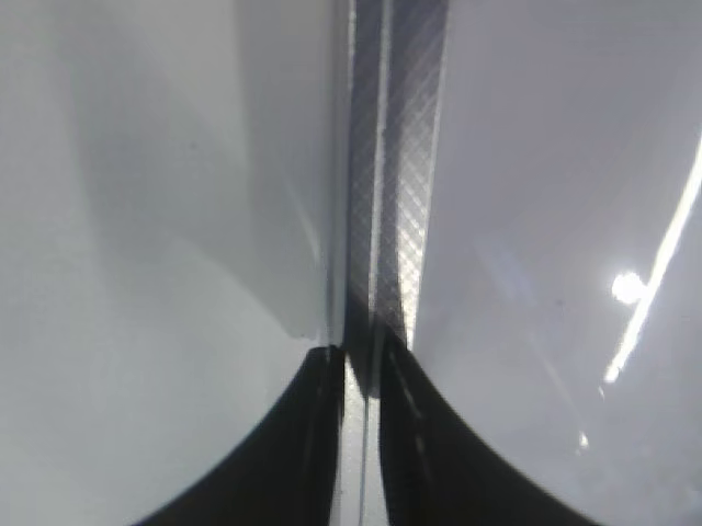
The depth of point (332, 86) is 3.9 in.
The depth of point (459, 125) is 4.1 in.
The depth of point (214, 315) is 4.9 in.
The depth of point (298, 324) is 5.0 in.
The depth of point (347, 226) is 4.4 in.
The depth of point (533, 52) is 3.7 in.
